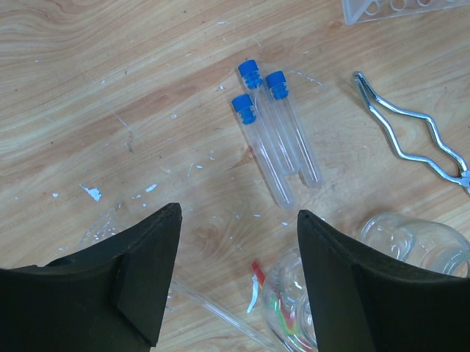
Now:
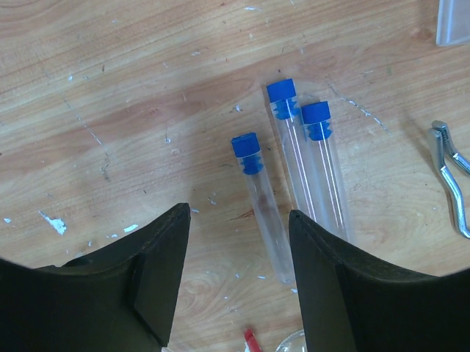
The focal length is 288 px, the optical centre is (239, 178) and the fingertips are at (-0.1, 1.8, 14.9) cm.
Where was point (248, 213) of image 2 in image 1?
[239, 163]
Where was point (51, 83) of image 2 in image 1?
[89, 87]
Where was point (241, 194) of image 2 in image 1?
[232, 149]
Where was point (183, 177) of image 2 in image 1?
[187, 141]
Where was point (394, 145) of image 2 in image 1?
[335, 99]
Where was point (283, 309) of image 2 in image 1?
[278, 241]
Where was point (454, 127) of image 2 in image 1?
[373, 81]
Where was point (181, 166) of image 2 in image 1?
[185, 133]
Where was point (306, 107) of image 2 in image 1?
[267, 77]
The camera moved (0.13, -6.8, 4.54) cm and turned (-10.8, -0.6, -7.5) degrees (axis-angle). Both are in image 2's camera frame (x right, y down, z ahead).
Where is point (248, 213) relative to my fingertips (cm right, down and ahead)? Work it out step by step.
In image 1: (239, 163)
Lens distortion: small
Without the rotation = (239, 163) rotated by (10.8, 0.6, 7.5) degrees = (248, 108)
Disparity in y = 108 − 213 = -105 px
Pixels from centre = 108 − 178 = -70 px
Depth = (focal length × move down − pixels from centre × move ahead) / disparity = (288 × (-6.8) − (-70) × 4.54) / (-105) = (-1958.4 − (-317.8)) / (-105) = -1640.6 / (-105) = 15.6 cm
Right of the camera = (x − centre x) × depth / focal length = (248 − 239) × 15.6 / 288 = 0.5 cm
Down from the camera = (y − centre y) × depth / focal length = (213 − 178) × 15.6 / 288 = 1.9 cm
Offset = (right, down, depth) − fingertips = (0.5, 1.9, 15.6) − (-0.1, 1.8, 14.9) = (0.6, 0.1, 0.7) cm
Between the fingers? yes
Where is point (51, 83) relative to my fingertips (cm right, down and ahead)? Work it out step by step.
In image 1: (89, 87)
Lens distortion: small
Without the rotation = (89, 87) rotated by (10.8, 0.6, 7.5) degrees = (97, 2)
Disparity in y = 2 − 83 = -81 px
Pixels from centre = 2 − 178 = -176 px
Depth = (focal length × move down − pixels from centre × move ahead) / disparity = (288 × (-6.8) − (-176) × 4.54) / (-81) = (-1958.4 − (-799.04)) / (-81) = -1159.36 / (-81) = 14.3 cm
Right of the camera ≈ -9.5 cm
Down from the camera ≈ -4.8 cm
Offset = (right, down, depth) − fingertips = (-9.5, -4.8, 14.3) − (-0.1, 1.8, 14.9) = (-9.4, -6.6, -0.6) cm
Between the fingers? no
